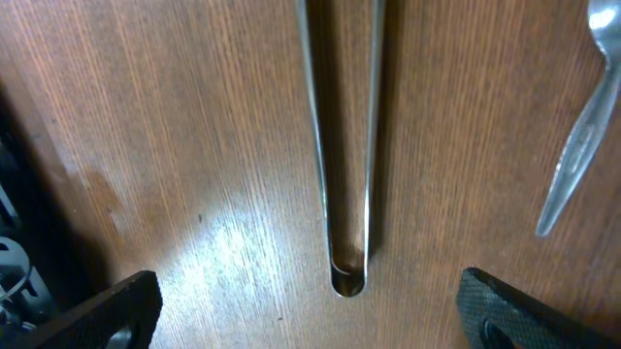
Prompt: If you stood facing the lens, would the metal spoon at (580, 145) be on your right compared to the thin metal utensil at (347, 280)?
Response: no

Prompt: Approaching the thin metal utensil at (347, 280) to sweep it over to the metal spoon at (580, 145): come at it from the right or left, in camera terms?
Response: left

Prompt: If a loop walks image rows from top to bottom, which of the metal spoon at (580, 145) or the thin metal utensil at (347, 280) does it hit last?
Response: the thin metal utensil

